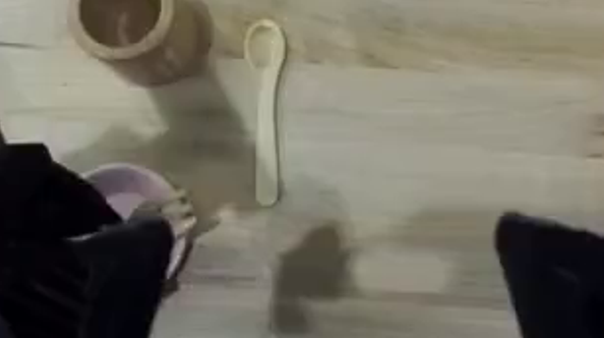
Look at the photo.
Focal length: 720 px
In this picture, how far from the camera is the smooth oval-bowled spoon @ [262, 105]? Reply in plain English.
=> That's 42.7 cm.
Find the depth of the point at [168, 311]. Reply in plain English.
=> Approximately 42.0 cm.
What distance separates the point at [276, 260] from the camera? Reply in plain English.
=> Depth: 41.8 cm.
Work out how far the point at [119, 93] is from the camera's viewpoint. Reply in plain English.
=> 44.0 cm.
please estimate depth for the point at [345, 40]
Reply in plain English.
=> I'd say 43.3 cm.
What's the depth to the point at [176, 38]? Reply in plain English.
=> I'd estimate 39.6 cm.
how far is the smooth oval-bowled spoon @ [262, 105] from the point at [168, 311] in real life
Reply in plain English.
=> They're about 13.3 cm apart.
